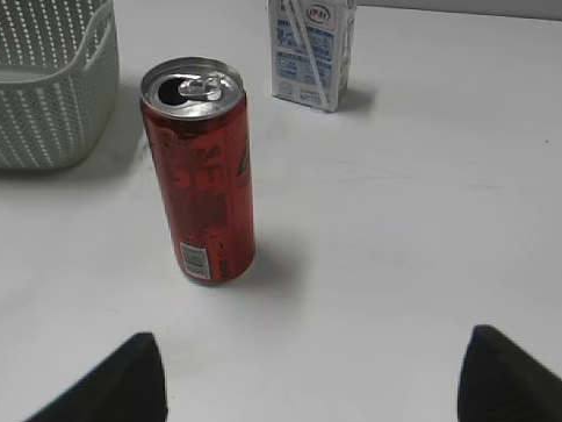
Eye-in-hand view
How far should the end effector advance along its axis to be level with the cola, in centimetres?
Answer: 19.9 centimetres
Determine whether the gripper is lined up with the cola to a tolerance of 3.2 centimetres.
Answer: no
